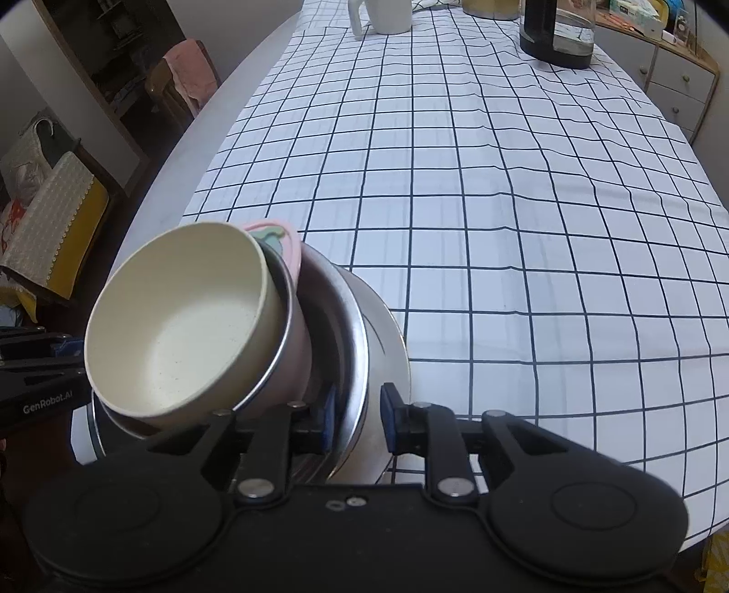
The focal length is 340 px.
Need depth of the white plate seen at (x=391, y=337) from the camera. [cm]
21.5 cm
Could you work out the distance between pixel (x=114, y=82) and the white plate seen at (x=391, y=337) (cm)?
385.6 cm
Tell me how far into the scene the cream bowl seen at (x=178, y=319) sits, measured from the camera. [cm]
17.3 cm
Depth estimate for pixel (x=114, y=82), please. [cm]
212.5 cm
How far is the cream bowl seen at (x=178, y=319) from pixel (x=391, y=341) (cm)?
13.0 cm
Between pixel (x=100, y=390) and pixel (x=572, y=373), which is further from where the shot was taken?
pixel (x=572, y=373)
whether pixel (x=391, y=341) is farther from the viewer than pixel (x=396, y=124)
no
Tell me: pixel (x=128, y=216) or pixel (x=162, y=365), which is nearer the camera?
pixel (x=162, y=365)
